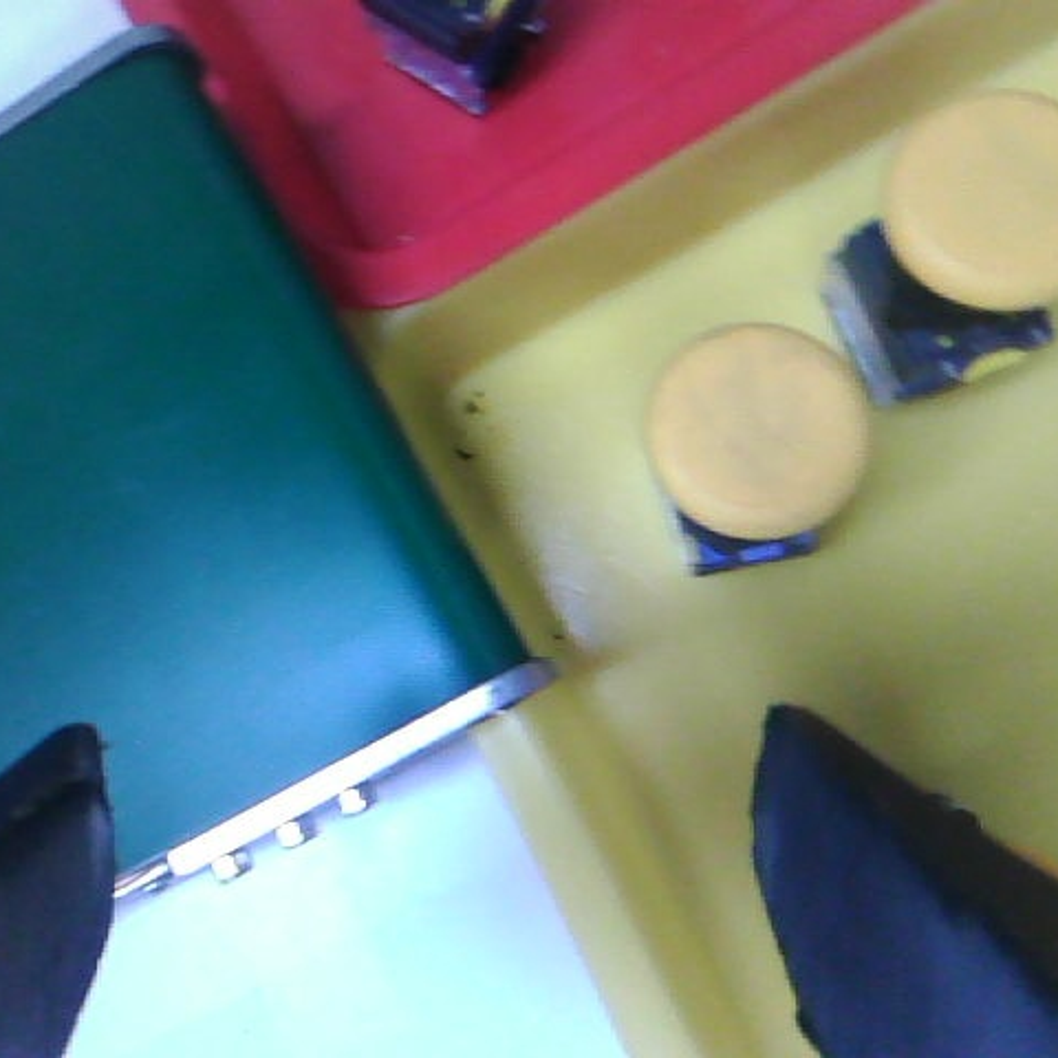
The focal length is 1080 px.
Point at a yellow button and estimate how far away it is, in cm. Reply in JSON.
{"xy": [1001, 197], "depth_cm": 18.9}
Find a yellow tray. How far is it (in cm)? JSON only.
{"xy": [957, 627], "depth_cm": 25.2}
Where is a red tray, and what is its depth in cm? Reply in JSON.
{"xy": [404, 192], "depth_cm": 29.0}
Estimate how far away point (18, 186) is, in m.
0.23
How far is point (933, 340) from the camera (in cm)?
22.4
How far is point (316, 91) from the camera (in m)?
0.30
